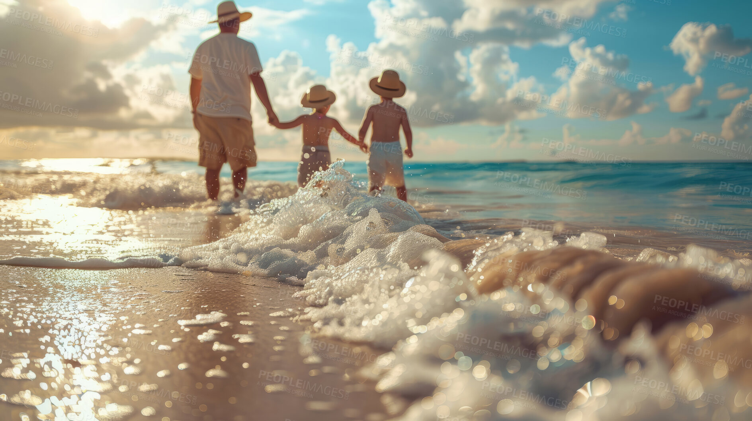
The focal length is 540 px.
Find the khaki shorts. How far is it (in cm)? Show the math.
Location: (225, 142)
Edge pixels: (196, 127), (256, 157)
Apparent span = √((256 - 196)² + (157 - 127)²) = 67 px
Physical span ≈ 54.1 cm
Depth = focal length × physical span / apparent span = 540 × 54.1 / 67 = 436.0 cm
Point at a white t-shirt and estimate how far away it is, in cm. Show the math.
Location: (225, 75)
Edge pixels: (224, 116), (225, 32)
Apparent span = √((225 - 224)² + (116 - 32)²) = 84 px
Physical span ≈ 66.9 cm
Depth = focal length × physical span / apparent span = 540 × 66.9 / 84 = 430.1 cm
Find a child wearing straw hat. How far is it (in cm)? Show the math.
Location: (386, 135)
Edge pixels: (386, 70), (400, 198)
Apparent span = √((400 - 386)² + (198 - 70)²) = 129 px
Physical span ≈ 113.9 cm
Depth = focal length × physical span / apparent span = 540 × 113.9 / 129 = 476.8 cm
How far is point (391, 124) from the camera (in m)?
4.754
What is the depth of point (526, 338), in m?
1.528
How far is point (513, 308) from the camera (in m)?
1.581
